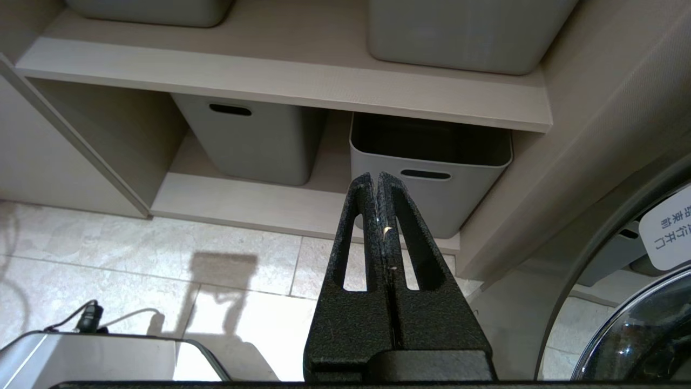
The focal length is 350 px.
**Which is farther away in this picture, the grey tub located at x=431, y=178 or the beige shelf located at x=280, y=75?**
The grey tub, I'd say.

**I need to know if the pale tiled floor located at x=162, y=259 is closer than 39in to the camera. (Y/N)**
Y

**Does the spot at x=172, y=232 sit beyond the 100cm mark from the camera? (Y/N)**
N

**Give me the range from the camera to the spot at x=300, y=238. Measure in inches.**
About 32.7in from the camera.

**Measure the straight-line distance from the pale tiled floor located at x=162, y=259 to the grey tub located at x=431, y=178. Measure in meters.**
I'd say 0.627m.

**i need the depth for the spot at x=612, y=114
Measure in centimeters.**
It's about 34.7cm away.

